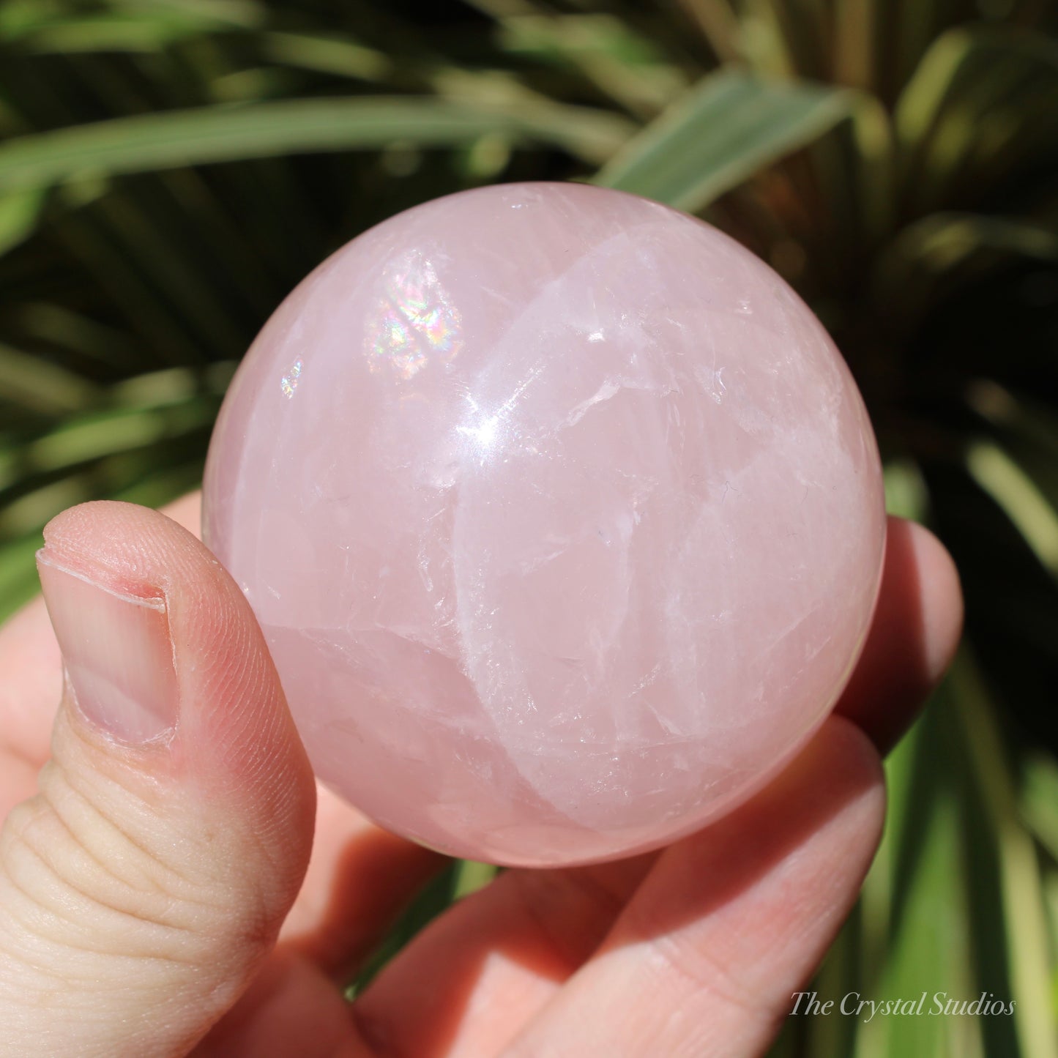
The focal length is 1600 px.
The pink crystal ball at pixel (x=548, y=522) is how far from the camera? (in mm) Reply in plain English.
Measured from the camera, the pink crystal ball at pixel (x=548, y=522) is 141 mm away.
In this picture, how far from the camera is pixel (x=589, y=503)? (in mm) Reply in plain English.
The estimated depth of pixel (x=589, y=503) from the camera is 142 mm.
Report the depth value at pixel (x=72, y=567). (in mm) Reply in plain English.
From the lens, pixel (x=72, y=567) is about 139 mm away.
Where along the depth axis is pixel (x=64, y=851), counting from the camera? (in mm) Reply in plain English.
The picture puts pixel (x=64, y=851) at a depth of 144 mm.
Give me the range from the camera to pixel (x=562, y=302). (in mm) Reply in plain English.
In this image, the depth of pixel (x=562, y=302) is roughly 148 mm.
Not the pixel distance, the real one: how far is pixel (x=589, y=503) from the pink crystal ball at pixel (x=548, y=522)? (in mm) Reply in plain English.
A string stretched from pixel (x=589, y=503) to the pink crystal ball at pixel (x=548, y=522) would measure 4 mm.
